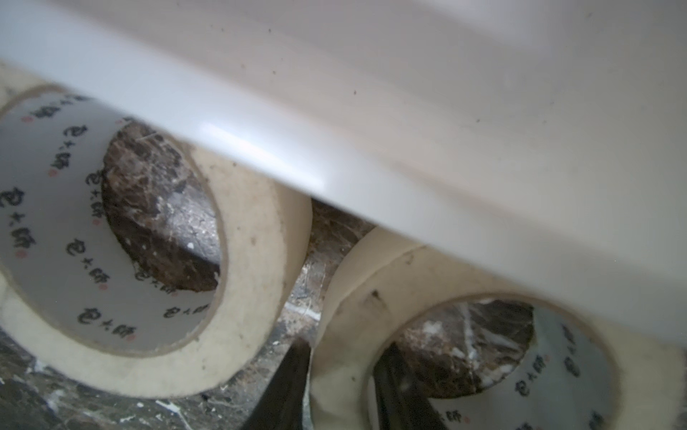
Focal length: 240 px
How far does the spot at <503, 302> lie from the point of view of this shot? Roughly is fine. Answer: 108mm.
The spot at <246, 195> vs the spot at <127, 163>, which is nearer the lens? Answer: The spot at <246, 195>.
is the spot at <279, 398> more distant from the lens than the spot at <517, 393>
Write 1 for yes and 0 for no. Answer: 0
Guess how far the spot at <224, 401> is from the lens. Roughly is fine. Answer: 135mm.
